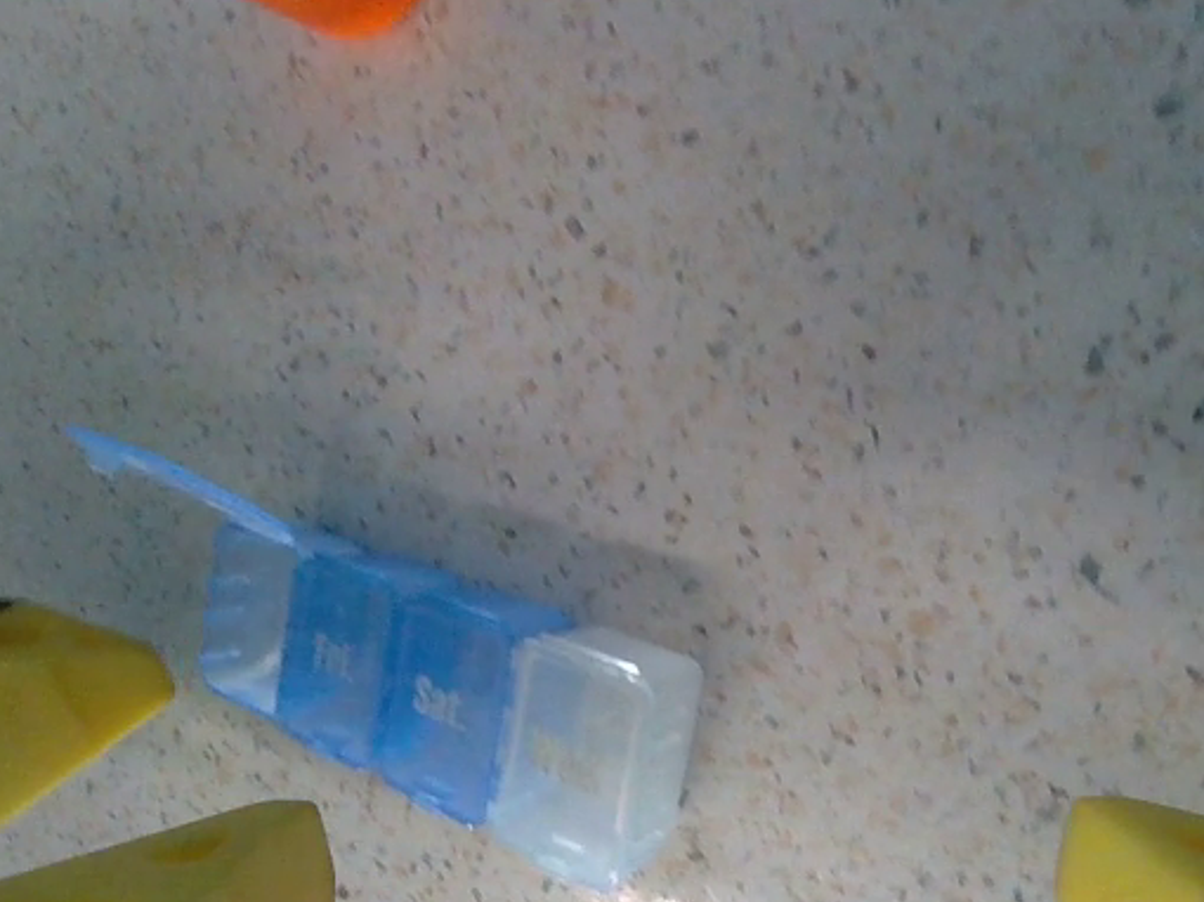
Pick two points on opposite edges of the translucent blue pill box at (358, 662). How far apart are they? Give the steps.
Actual span ≈ 4.2 cm
Edges: (324, 754), (398, 558)
Apparent span = √((398 - 324)² + (754 - 558)²) = 210 px
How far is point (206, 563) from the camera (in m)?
0.237
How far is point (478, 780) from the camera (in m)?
0.165
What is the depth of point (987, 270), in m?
0.144
